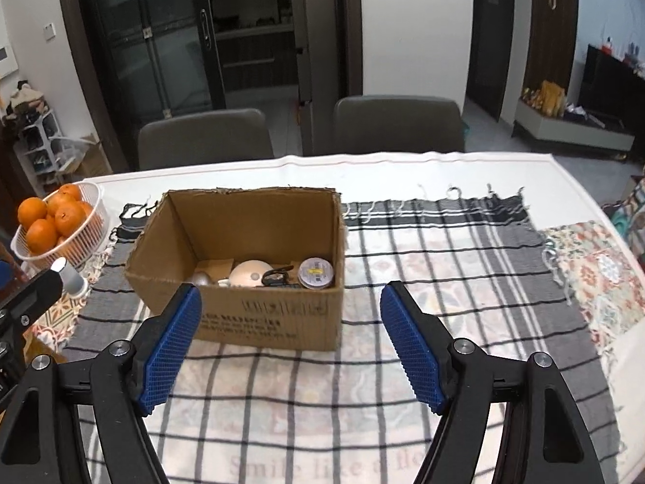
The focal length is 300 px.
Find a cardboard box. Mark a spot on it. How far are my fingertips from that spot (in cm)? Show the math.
Where the fingertips would meet: pixel (292, 290), depth ≈ 12.9 cm
Cardboard box: pixel (194, 229), depth ≈ 42.9 cm
Forward = object depth - fingertip depth = 42.9 - 12.9 = 30.0 cm
Right of the fingertips ≈ -14.2 cm
Down from the fingertips ≈ -0.4 cm
Straight-line distance = √(forward² + right² + down²) = √(30.0² + (-14.2)² + (-0.4)²) = 33.2 cm
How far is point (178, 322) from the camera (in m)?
0.09
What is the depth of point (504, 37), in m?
2.00
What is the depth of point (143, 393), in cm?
5.9
